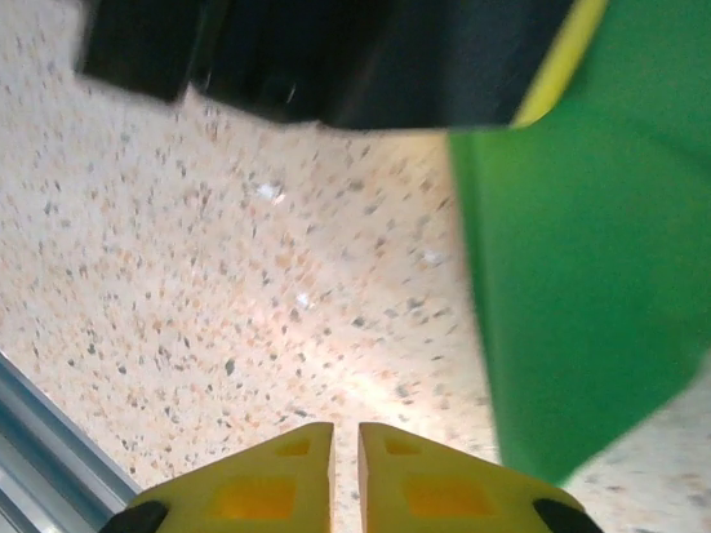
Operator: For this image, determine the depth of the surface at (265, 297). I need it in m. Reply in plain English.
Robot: From the viewpoint of this photo, the surface at (265, 297) is 0.16 m away.
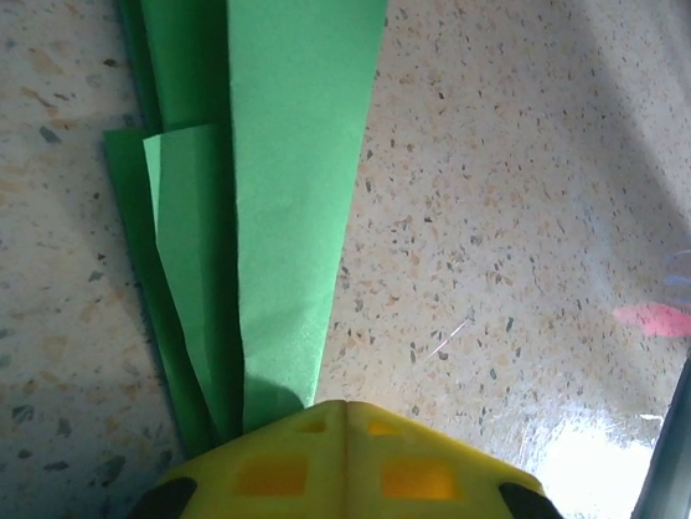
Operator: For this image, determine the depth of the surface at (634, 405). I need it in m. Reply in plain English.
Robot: From the viewpoint of this photo, the surface at (634, 405) is 0.20 m away.
